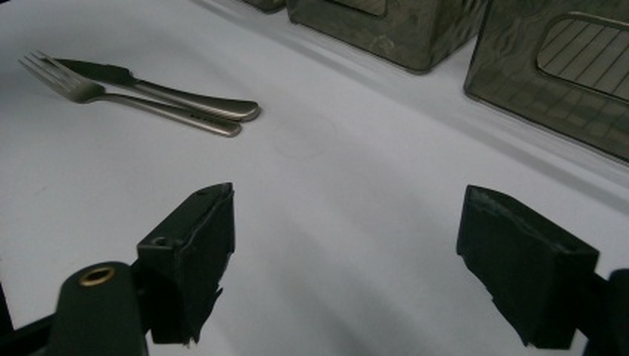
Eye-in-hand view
- Say whether point [190, 211] is located less than 10 cm from the camera that shot this. Reply YES or NO.
- YES.
- How much distance separates the camera from point [456, 224]?
- 15 cm.
- Using depth, how far is point [190, 211] from point [76, 198]?
- 15 cm.
